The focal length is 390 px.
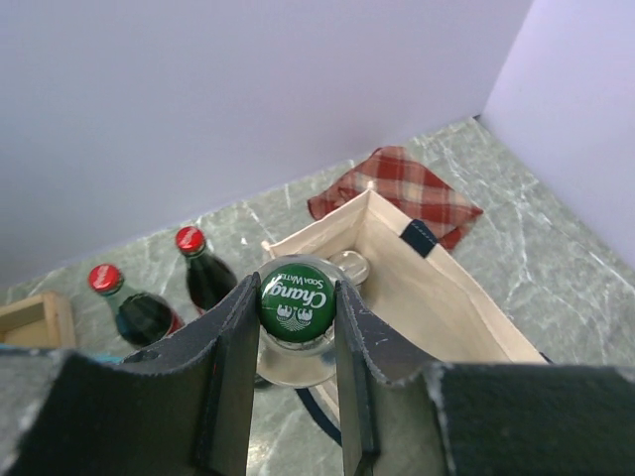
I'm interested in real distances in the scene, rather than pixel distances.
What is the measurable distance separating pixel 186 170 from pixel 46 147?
0.20 m

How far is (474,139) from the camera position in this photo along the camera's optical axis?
865 mm

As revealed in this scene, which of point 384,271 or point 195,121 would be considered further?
point 195,121

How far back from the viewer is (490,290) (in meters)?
0.67

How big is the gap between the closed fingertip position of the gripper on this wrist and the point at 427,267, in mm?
310

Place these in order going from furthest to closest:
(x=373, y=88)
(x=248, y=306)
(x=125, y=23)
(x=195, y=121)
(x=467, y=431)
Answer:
(x=373, y=88), (x=195, y=121), (x=125, y=23), (x=248, y=306), (x=467, y=431)

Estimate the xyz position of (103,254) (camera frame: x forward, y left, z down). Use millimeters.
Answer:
(687, 378, 25)

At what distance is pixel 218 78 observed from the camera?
0.54 metres

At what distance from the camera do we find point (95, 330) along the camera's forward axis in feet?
2.01

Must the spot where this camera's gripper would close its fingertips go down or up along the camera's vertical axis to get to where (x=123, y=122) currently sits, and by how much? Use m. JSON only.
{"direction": "up", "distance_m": 0.179}

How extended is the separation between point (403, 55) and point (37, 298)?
27.85 inches

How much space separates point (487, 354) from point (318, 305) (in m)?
0.36

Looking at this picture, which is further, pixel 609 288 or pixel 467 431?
pixel 609 288

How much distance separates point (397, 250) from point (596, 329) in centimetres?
42.8

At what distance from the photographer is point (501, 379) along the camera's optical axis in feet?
0.11

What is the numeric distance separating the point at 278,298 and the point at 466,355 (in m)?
0.41

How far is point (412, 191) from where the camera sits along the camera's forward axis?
2.438 feet

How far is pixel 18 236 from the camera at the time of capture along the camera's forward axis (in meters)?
0.59

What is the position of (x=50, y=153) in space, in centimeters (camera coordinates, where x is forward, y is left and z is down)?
(51.3, 35.6, -11.7)

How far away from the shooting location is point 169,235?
2.332 feet

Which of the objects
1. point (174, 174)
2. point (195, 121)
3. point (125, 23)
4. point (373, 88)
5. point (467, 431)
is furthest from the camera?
point (373, 88)

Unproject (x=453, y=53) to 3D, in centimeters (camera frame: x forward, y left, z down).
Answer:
(71.6, -25.6, -34.8)

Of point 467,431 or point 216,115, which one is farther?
point 216,115

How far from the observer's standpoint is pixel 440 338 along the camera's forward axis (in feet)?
1.62

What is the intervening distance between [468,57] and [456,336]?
56.3 centimetres

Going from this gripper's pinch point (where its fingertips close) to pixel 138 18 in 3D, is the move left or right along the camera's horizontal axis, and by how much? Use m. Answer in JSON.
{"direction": "left", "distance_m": 0.197}

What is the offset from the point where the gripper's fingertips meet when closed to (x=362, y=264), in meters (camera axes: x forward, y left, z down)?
(0.369, -0.068, 0.014)
